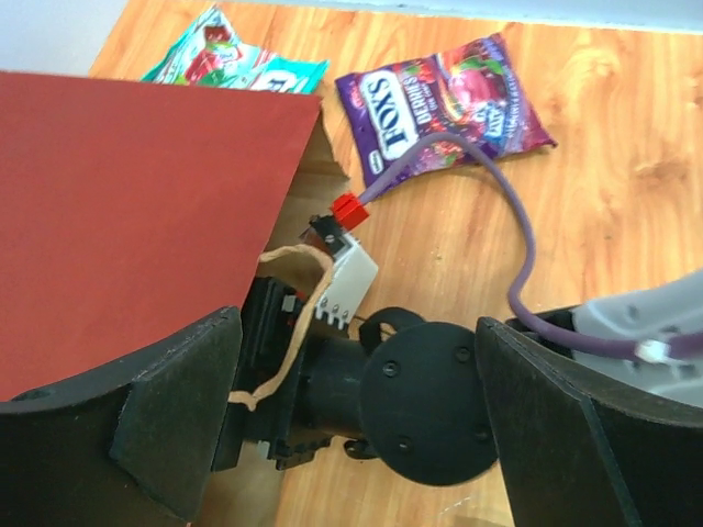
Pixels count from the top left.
Operator: Approach-axis distance from fingertips to the purple packet at [462, 90], please. Tell me briefly.
Robot: 10.9 inches more.
Operator: What's the fingertip-to-target distance if the target is the teal mint candy packet at [209, 55]? Tell me briefly.
Robot: 15.1 inches.
Operator: You're trying to reach the purple packet at [462, 90]. Move left or right? Answer in a sentence.
Robot: For the purple packet at [462, 90], it's right.
